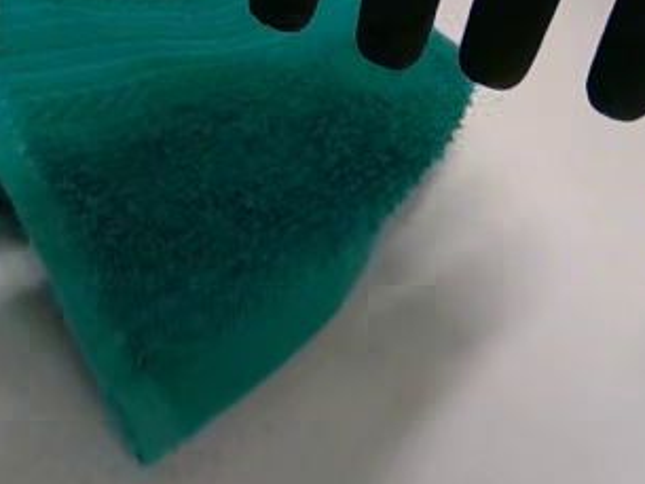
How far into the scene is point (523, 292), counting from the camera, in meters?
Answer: Approximately 0.236 meters.
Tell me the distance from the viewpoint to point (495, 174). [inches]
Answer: Looks like 10.7 inches.
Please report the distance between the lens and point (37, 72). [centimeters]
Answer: Maybe 19.8 centimeters.
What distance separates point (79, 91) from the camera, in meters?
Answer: It's about 0.200 meters away.
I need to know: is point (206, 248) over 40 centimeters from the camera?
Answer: No.
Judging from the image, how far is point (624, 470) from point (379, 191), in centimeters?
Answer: Looks like 9.5 centimeters.
